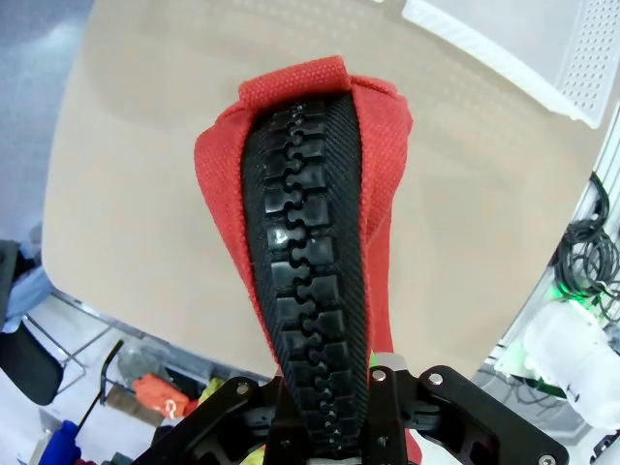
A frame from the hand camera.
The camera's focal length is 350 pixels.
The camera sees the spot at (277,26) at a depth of 28cm.
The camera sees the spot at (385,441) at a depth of 8cm.
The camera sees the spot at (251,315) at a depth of 39cm.
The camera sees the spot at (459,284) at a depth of 38cm.
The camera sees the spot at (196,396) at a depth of 140cm.
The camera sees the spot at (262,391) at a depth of 10cm.
